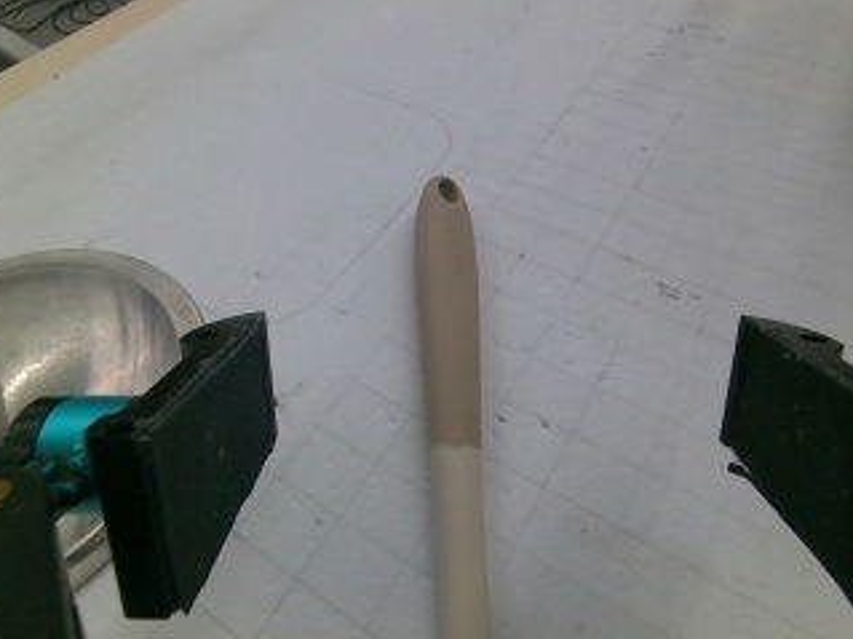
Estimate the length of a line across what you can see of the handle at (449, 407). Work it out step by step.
Physical span ≈ 1.7 cm
Opposite edges: (427, 409), (480, 406)
Span in the image = sqrt((480 - 427)^2 + (409 - 406)^2) = 53 px
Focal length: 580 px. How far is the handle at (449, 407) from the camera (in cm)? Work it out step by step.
Distance from the camera = focal length * physical span / span in the image = 580 * 1.7 / 53 = 18.6 cm
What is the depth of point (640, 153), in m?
0.263
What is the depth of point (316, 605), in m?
0.156
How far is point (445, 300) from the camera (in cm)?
20.1
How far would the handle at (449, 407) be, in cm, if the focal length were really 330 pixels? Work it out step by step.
Distance from the camera = focal length * physical span / span in the image = 330 * 1.7 / 53 = 10.6 cm
